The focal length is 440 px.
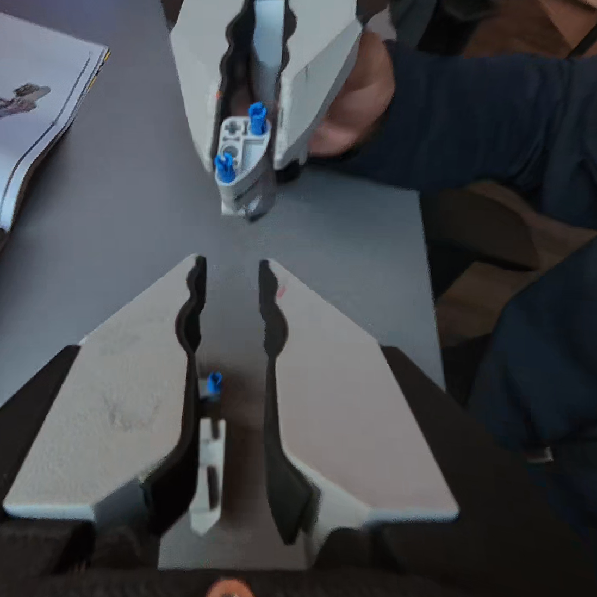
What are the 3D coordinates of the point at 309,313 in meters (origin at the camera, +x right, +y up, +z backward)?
(0.001, -0.004, -0.106)

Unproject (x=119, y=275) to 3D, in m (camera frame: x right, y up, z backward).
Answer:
(-0.089, 0.011, -0.202)

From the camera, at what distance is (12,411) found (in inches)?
2.82

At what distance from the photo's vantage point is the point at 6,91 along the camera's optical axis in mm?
238

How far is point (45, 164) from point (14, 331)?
0.346ft

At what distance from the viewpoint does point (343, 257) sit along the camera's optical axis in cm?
27.7

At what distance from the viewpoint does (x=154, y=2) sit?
0.367m

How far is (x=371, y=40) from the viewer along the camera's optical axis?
23.0 centimetres

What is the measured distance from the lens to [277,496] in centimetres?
7.6

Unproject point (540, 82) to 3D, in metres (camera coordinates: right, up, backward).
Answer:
(0.169, 0.155, -0.349)

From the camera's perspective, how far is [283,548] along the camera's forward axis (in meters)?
0.166

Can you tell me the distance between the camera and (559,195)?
380mm

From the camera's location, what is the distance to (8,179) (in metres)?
0.186
